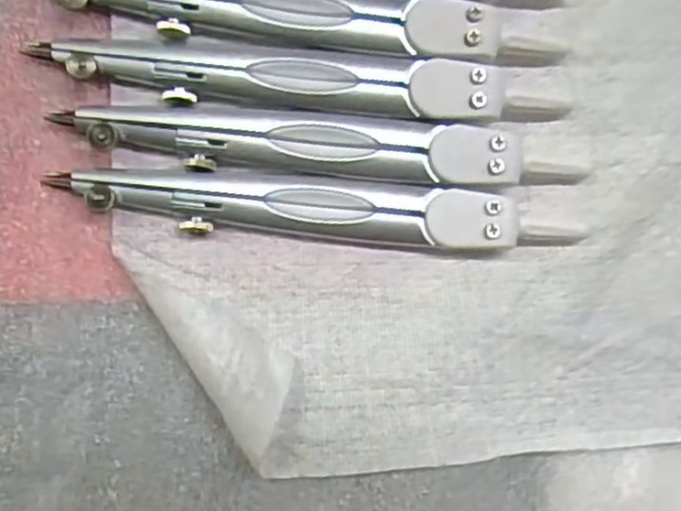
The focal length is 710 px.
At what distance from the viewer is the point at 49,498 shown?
0.157m

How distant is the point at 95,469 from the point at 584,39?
6.34 inches

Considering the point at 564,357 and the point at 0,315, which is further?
the point at 564,357

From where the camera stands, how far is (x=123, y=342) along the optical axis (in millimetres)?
167

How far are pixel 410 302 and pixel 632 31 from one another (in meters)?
0.093

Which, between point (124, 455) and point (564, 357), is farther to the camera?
point (564, 357)

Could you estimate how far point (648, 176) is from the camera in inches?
7.48

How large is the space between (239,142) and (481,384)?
3.34 inches

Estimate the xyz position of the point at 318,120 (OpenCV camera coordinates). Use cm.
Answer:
(-0.6, -3.3, 17.6)

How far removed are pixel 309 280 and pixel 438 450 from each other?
0.170 feet

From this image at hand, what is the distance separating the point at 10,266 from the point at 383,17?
0.108 m

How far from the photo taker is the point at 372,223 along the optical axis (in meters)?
0.177

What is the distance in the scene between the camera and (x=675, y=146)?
0.191 metres

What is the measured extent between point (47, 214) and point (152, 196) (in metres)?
0.025

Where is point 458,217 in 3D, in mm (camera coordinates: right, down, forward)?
(29, -9, 177)

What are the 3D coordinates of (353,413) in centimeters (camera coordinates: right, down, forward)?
(0.3, 3.8, 16.9)

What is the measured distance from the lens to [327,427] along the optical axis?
6.58 inches

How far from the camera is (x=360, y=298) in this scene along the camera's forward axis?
17.7 cm

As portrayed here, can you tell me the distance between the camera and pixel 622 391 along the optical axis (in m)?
0.192

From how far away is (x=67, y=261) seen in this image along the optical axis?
0.169 m

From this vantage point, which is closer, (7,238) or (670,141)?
(7,238)
